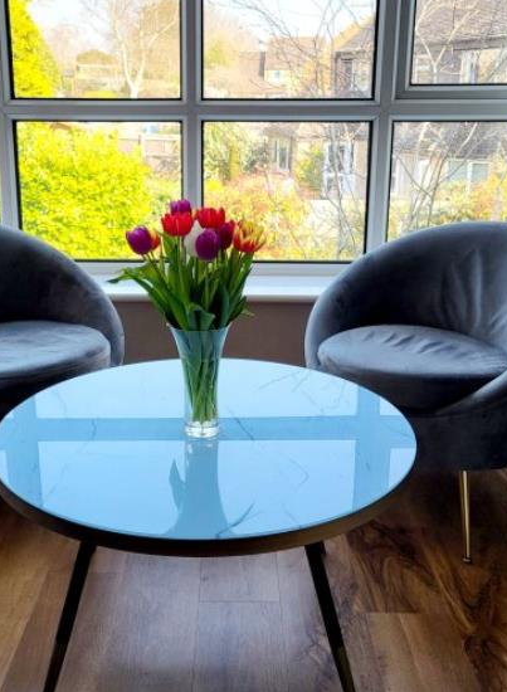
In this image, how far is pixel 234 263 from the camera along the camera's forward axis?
1.41 meters

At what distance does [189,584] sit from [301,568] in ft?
0.97

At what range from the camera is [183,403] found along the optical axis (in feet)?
5.55

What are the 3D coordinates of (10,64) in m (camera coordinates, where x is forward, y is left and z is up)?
(2.67, 0.95, 1.10)

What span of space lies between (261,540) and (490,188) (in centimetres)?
217

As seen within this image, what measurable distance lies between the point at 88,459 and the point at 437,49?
2174 mm

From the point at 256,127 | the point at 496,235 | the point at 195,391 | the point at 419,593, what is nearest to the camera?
the point at 195,391

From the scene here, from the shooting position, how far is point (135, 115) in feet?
8.97

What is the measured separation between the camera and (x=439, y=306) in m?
2.42

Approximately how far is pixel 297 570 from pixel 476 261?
116cm

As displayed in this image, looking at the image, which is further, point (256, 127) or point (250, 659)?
point (256, 127)

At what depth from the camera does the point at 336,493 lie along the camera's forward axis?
1301 millimetres

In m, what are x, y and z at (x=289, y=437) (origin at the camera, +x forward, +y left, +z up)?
(1.54, -0.08, -0.19)

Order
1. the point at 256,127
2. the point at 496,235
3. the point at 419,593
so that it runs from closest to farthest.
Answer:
the point at 419,593 < the point at 496,235 < the point at 256,127

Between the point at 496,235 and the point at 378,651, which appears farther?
the point at 496,235

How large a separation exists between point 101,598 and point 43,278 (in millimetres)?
1084

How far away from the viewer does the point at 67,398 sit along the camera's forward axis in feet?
5.57

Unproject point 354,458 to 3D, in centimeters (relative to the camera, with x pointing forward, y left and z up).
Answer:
(144, -20, -22)

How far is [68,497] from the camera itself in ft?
4.14

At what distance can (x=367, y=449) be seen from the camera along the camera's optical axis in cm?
147

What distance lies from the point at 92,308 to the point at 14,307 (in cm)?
28

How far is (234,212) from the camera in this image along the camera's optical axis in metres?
2.90

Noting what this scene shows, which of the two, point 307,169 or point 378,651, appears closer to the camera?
point 378,651
